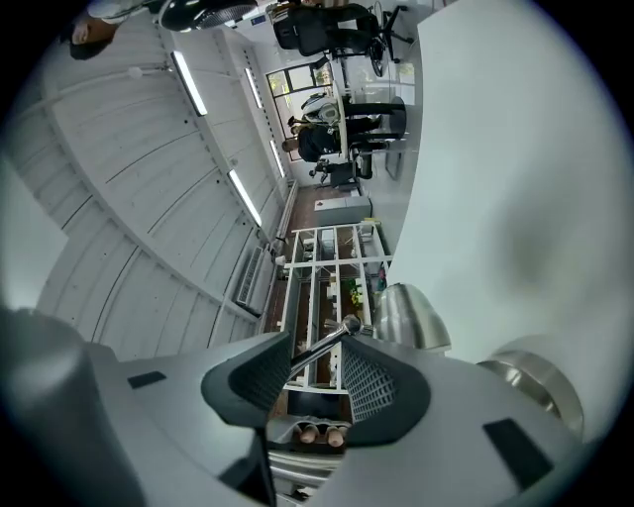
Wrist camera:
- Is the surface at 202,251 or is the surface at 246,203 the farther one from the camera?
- the surface at 246,203
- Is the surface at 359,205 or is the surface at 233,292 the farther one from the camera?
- the surface at 359,205
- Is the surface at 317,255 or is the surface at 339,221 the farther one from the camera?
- the surface at 339,221
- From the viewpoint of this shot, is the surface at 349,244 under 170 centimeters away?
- no
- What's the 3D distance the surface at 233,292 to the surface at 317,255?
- approximately 171 centimeters
